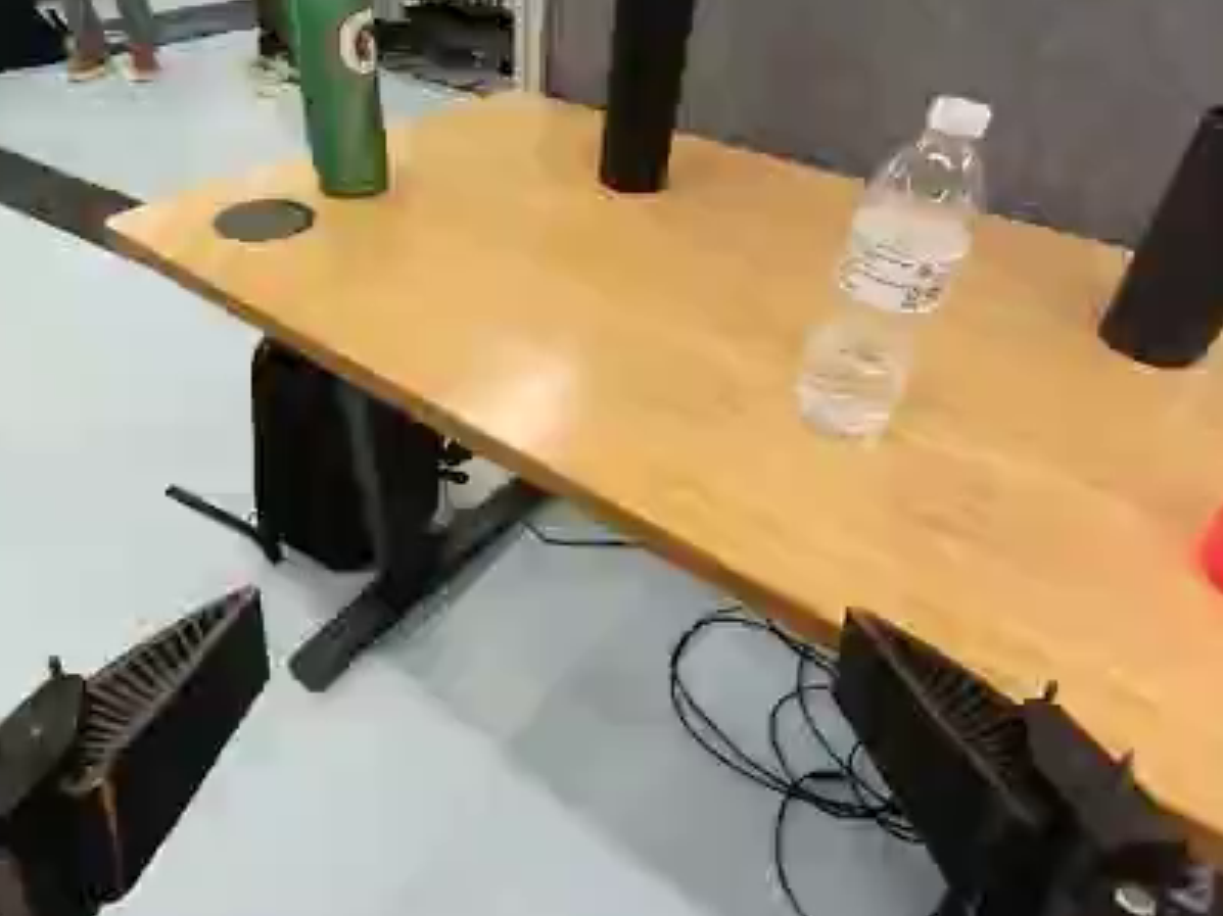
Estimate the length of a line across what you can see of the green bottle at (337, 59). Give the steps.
True size ≈ 6.9 cm
Edges: (297, 67), (376, 53)
Size in the image = √((376 − 297)² + (67 − 53)²) = 80 px
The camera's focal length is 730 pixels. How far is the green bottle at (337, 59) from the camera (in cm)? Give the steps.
Depth = focal length × true size ÷ size in the image = 730 × 6.9 ÷ 80 = 63.0 cm
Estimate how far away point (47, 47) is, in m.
3.523
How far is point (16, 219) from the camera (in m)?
2.217
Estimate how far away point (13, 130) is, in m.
2.834
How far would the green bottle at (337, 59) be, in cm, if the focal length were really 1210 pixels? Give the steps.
Depth = focal length × true size ÷ size in the image = 1210 × 6.9 ÷ 80 = 104.4 cm
